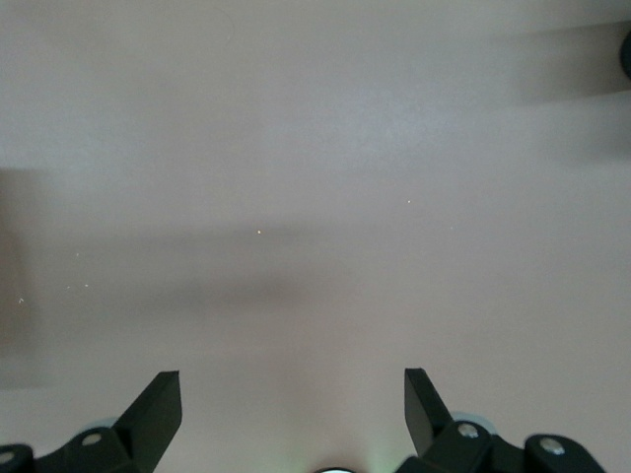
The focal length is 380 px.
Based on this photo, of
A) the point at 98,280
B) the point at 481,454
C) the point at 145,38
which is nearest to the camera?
the point at 481,454

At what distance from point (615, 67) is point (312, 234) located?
0.513m

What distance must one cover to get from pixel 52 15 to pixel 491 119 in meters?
0.686

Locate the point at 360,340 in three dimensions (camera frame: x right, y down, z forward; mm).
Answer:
(72, 174, 646)

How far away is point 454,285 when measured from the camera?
2.046 ft

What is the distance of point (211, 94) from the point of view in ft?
1.926

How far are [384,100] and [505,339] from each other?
1.443 ft

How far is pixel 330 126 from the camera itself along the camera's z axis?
0.589 m

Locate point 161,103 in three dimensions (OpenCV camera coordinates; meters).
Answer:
(-0.245, -0.210, 0.593)

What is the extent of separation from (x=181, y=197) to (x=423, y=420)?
22.38 inches

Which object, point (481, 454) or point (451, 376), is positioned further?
point (451, 376)

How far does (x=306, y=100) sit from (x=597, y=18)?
43.6cm

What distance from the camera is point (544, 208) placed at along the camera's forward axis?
0.596 metres

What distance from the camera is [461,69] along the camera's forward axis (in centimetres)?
56.7

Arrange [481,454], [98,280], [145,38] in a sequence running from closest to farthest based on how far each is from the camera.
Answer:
[481,454] → [145,38] → [98,280]

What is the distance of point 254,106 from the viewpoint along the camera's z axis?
1.931ft

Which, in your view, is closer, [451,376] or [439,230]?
[439,230]

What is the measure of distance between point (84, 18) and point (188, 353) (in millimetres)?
558

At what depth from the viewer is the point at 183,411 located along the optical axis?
68.2 cm

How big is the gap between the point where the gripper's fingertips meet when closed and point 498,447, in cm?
8.6

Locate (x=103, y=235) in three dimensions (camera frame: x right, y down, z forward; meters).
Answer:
(-0.359, -0.005, 0.633)

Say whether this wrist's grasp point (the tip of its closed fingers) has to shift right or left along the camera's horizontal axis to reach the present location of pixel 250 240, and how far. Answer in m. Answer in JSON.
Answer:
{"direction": "left", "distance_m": 0.099}

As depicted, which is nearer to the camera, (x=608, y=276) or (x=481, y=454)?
(x=481, y=454)

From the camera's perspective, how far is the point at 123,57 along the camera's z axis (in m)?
0.582

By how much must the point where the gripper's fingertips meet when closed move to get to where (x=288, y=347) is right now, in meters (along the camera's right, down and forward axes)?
(-0.040, 0.128, 0.489)

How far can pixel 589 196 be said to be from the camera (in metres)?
0.590

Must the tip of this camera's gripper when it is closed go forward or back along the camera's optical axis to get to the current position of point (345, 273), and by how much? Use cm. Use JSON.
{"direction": "forward", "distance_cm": 46.3}
